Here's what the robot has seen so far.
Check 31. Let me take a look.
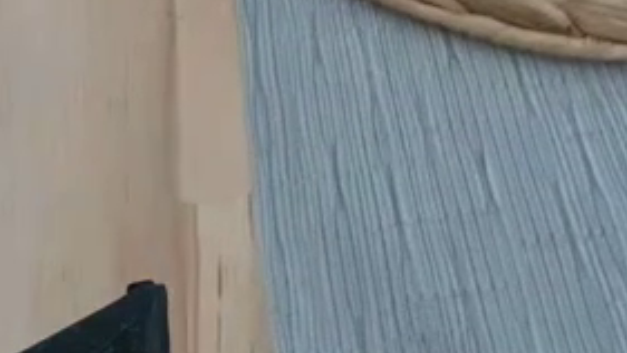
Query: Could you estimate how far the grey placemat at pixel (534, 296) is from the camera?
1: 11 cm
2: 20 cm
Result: 2
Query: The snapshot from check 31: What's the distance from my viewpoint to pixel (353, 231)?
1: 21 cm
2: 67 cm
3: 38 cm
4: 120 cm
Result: 1
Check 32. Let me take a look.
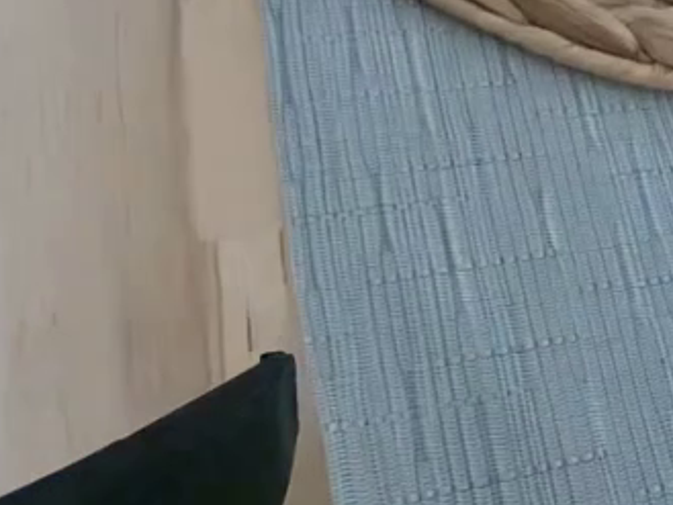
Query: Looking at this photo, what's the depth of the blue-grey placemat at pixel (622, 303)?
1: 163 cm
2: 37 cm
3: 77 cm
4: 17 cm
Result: 4
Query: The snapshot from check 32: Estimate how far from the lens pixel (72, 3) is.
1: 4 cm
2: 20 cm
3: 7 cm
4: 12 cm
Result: 2
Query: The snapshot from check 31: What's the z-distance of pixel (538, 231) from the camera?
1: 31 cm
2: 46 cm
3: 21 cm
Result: 3
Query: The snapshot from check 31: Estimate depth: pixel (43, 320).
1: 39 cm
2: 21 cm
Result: 2
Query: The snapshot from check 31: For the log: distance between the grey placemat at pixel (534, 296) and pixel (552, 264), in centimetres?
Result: 1 cm
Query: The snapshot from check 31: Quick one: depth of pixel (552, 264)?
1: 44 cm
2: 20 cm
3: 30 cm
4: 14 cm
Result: 2
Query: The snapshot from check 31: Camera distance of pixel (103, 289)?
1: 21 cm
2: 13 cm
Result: 1
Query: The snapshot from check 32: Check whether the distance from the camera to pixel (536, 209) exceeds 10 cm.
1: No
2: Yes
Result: 2
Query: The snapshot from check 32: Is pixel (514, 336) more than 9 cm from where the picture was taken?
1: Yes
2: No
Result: 1
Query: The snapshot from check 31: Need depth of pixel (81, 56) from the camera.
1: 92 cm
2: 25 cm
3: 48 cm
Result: 2
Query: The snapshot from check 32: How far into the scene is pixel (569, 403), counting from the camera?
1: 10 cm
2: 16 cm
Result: 2
